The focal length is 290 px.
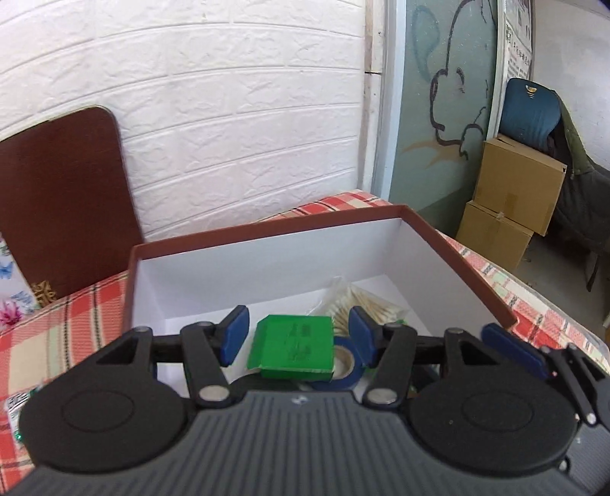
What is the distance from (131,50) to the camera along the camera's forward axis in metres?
0.25

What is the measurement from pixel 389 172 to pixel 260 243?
0.49 metres

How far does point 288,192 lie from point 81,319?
41.2 cm

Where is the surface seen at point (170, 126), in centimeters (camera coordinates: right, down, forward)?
(-17.4, -16.4, 34.2)

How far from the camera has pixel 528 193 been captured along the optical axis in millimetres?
805

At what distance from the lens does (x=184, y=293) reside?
10.41 inches

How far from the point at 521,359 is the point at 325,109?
501mm

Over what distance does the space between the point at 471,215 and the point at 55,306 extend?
1.26 m

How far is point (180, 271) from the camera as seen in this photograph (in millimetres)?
248

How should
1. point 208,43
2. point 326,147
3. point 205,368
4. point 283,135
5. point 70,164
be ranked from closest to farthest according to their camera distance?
point 205,368
point 70,164
point 208,43
point 283,135
point 326,147

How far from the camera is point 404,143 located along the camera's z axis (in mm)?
660

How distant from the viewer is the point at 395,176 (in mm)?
699

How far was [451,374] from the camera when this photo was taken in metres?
0.06

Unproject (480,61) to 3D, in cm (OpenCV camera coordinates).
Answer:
(71.3, -71.4, 75.6)

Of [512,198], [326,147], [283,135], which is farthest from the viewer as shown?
[512,198]

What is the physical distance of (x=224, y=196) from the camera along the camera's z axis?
1.481 feet

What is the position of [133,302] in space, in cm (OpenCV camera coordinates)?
(-12.2, 4.2, 18.5)

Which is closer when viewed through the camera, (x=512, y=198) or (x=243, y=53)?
(x=243, y=53)

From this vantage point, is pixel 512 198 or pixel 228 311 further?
pixel 512 198

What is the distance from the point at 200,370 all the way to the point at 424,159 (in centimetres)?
85.2

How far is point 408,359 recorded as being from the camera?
74 millimetres

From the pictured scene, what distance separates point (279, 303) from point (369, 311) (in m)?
0.10

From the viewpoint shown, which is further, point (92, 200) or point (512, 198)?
point (512, 198)
